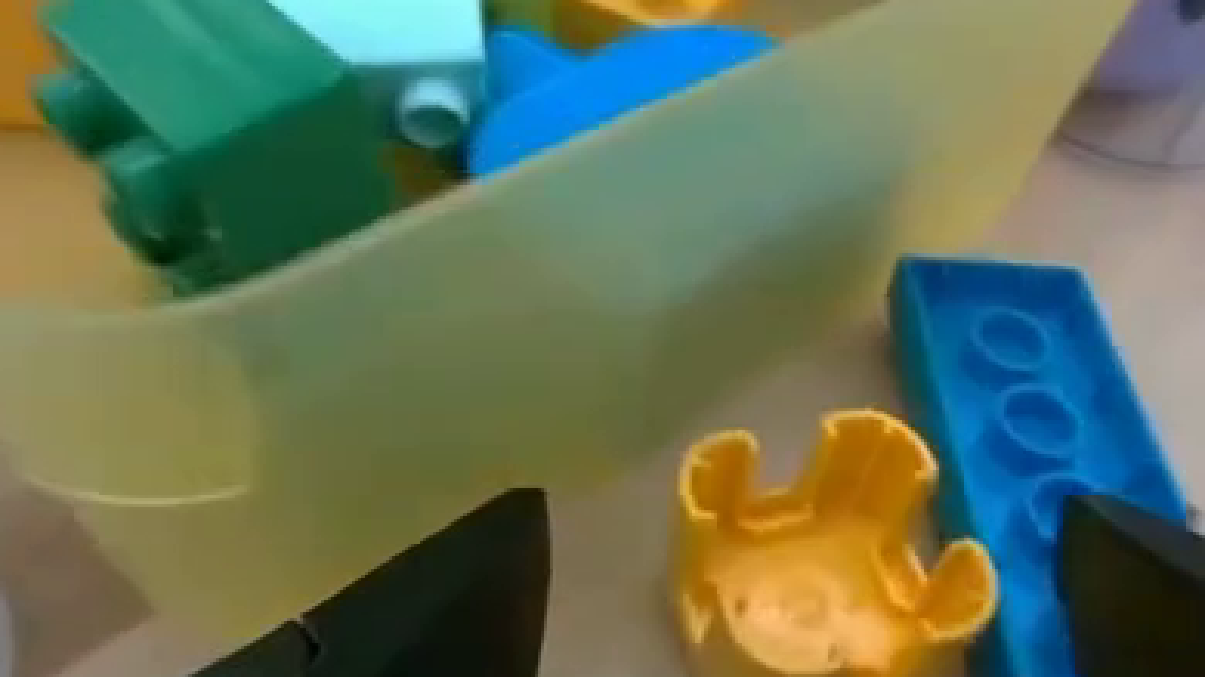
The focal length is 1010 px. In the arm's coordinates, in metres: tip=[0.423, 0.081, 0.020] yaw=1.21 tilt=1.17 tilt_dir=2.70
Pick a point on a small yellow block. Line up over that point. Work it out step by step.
Small yellow block: at (817, 573)
Where the gripper would land: (786, 619)
Offset right in the picture ≈ 0.005 m
Offset up in the picture ≈ 0.007 m
Picture right, in the arm's axes = (cos(yaw), sin(yaw)) = (cos(1.21), sin(1.21)) = (0.353, 0.936)
Picture up, in the arm's axes = (-sin(yaw), cos(yaw)) = (-0.936, 0.353)
Move = offset right * picture right + offset up * picture up = 0.005 * (0.353, 0.936) + 0.007 * (-0.936, 0.353) = (-0.005, 0.007) m
New position = tip + move = (0.423, 0.081) + (-0.005, 0.007) = (0.418, 0.088) m
Length of the move = sqrt((-0.005)^2 + 0.007^2) = 0.009 m
Lined up already (within 0.02 m)? 0.009 < 0.02, so yes
